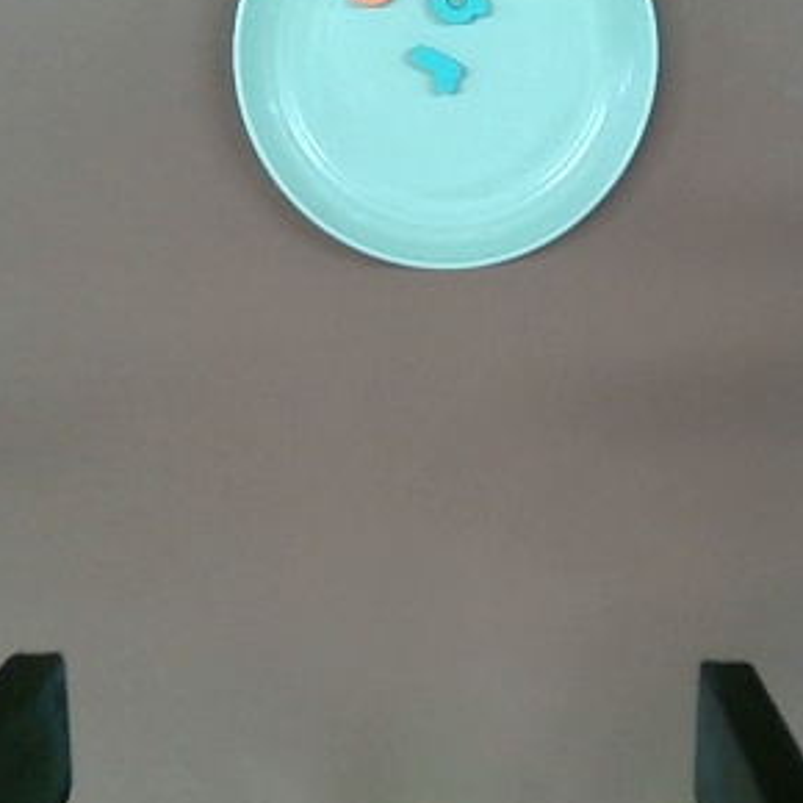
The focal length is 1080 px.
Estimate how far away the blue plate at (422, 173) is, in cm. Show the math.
Real span: about 19.8 cm
Edges: (233, 52), (657, 52)
Span in pixels = 657 - 233 = 424 px
Distance = focal length * real span / span in pixels = 1080 * 19.8 / 424 = 50.4 cm
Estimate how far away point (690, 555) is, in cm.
60.0
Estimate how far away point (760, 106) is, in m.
0.534
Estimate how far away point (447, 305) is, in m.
0.560
